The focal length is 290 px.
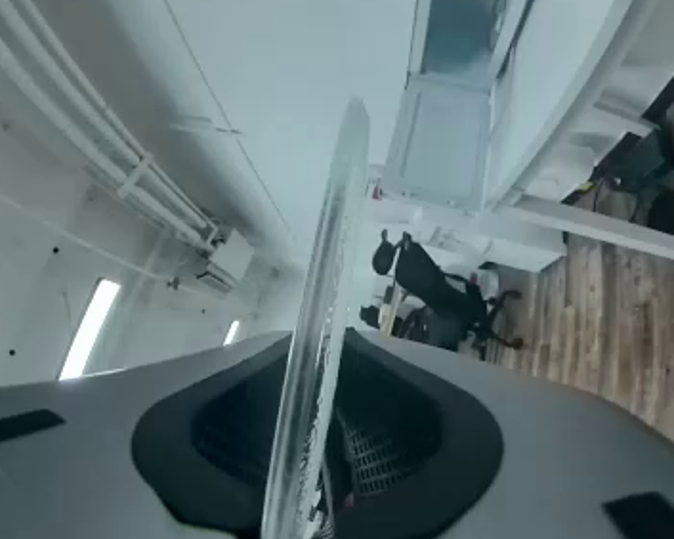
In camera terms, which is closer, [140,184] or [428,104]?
[428,104]

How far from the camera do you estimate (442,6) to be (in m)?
0.603

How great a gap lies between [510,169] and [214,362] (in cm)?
60.5

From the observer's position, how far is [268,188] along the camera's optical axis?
2244 millimetres

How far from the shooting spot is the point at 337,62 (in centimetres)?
98.8

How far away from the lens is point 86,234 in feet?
6.616

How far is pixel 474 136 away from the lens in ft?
2.150

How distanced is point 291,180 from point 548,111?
186.9 centimetres

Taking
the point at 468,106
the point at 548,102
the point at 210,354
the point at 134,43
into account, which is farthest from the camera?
the point at 134,43

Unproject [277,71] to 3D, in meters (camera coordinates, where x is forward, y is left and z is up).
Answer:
(1.116, 0.285, 0.906)

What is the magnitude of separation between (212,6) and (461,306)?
2192 millimetres

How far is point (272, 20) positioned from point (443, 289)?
5.923 ft

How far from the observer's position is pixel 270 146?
1699 mm

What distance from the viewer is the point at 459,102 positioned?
0.671 meters

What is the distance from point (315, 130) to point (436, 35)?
2.908 ft

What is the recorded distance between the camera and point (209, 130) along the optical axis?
1722 mm

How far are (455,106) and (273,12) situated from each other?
0.814 meters

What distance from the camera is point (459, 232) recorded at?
156.0 centimetres

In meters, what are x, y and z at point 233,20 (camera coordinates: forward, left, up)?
(0.880, 0.453, 1.025)

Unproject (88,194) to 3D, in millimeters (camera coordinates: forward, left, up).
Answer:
(1912, 2074, 499)

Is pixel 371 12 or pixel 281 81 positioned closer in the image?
pixel 371 12

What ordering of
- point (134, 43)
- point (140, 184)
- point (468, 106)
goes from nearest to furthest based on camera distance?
point (468, 106), point (134, 43), point (140, 184)
